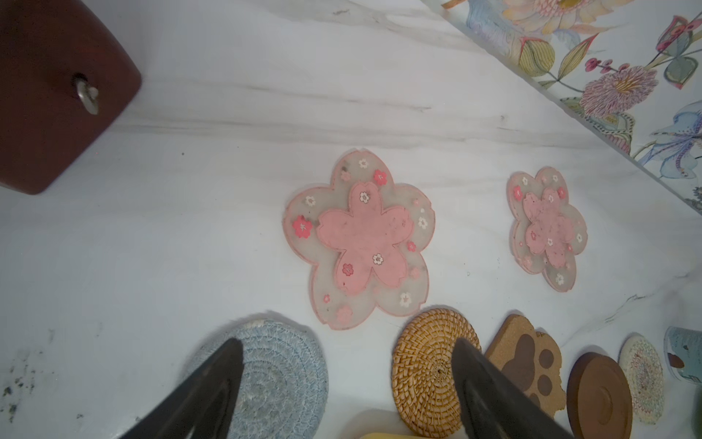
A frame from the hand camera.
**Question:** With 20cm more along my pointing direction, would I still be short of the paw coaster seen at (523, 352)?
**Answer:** No.

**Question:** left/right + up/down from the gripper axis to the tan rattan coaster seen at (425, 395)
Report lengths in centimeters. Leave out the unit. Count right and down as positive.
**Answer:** 7, 16

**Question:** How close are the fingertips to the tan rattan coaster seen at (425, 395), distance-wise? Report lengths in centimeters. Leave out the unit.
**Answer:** 19

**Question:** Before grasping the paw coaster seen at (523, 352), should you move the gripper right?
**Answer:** Yes.

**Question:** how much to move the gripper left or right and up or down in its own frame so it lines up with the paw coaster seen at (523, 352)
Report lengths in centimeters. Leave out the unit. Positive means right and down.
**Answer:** 20, 16

